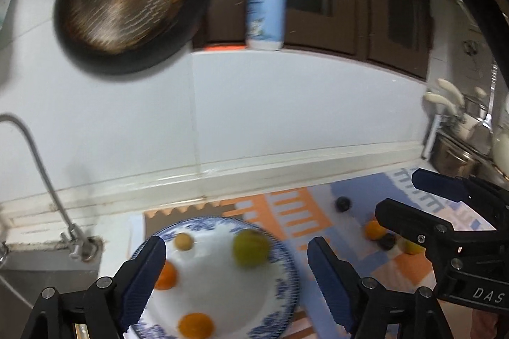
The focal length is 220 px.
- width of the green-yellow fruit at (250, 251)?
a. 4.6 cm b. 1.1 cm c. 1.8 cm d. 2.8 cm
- a
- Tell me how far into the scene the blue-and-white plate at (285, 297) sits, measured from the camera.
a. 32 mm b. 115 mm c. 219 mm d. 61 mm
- c
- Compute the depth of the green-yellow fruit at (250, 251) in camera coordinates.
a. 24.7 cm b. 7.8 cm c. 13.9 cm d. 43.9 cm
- a
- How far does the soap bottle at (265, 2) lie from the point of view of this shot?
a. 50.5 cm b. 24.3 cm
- b
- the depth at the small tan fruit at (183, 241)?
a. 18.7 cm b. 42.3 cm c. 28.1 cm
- c
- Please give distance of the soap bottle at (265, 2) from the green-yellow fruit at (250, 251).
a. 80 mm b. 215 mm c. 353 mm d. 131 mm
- c
